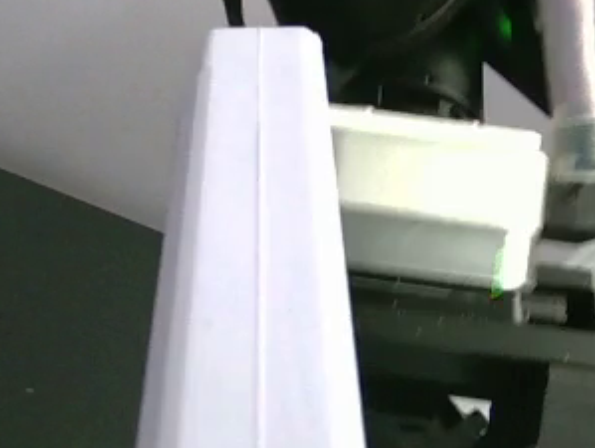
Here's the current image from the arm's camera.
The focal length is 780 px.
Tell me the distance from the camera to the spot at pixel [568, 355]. 17.9 cm
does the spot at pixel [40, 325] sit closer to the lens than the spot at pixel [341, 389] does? no
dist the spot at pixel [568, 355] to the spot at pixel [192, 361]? 13.5 cm
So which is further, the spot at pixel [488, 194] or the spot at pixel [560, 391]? the spot at pixel [560, 391]
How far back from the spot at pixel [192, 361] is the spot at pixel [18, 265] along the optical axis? 56.5 cm
